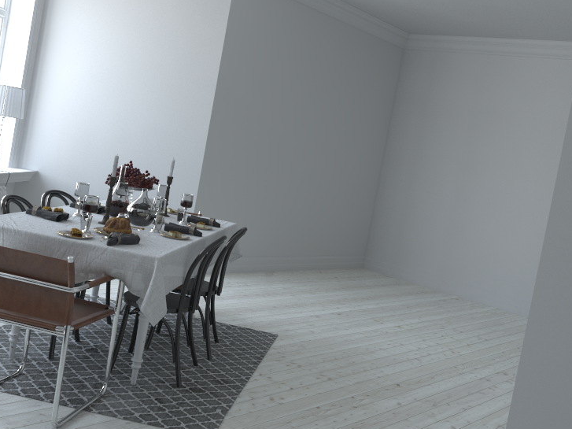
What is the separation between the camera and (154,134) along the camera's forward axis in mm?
7151

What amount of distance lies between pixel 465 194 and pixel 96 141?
15.4 ft

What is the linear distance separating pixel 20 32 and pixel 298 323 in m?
3.78

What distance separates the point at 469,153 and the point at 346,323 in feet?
11.8

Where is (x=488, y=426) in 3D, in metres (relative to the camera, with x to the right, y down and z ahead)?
(1.29, 1.35, 4.45)

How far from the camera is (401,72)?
9.71 meters

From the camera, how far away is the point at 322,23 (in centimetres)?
827

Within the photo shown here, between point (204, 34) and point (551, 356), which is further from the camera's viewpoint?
point (204, 34)

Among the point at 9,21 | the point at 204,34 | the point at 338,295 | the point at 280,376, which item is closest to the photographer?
the point at 280,376

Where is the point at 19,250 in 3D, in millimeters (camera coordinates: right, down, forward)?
(-1256, 169, 3359)

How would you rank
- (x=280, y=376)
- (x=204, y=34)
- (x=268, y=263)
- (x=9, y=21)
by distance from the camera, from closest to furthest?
(x=280, y=376) → (x=9, y=21) → (x=204, y=34) → (x=268, y=263)

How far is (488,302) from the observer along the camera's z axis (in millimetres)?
8738

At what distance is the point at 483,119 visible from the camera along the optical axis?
8.89 meters

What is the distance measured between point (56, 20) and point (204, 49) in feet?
4.76

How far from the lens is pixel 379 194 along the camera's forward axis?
9.87 m

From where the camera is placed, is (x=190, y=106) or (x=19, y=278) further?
(x=190, y=106)

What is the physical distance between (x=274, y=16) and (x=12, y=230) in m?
4.72

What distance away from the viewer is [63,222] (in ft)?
13.7

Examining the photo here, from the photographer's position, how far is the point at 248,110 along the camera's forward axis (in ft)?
25.0

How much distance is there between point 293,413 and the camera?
13.5ft

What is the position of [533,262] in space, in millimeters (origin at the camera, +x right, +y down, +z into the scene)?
(3020, 585, 8408)

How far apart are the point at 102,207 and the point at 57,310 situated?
1554mm

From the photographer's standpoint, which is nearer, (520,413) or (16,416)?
(520,413)
